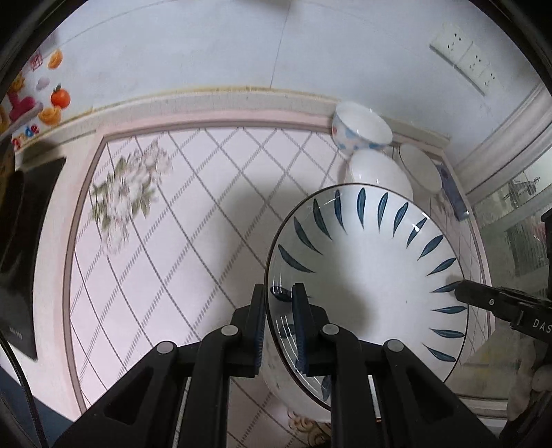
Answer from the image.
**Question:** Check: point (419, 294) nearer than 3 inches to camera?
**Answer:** no

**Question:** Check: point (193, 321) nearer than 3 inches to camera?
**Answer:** no

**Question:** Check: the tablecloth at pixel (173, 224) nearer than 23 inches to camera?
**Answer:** yes

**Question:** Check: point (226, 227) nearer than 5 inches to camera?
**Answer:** no

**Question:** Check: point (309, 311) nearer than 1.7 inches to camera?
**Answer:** no

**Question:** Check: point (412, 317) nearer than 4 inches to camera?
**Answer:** no

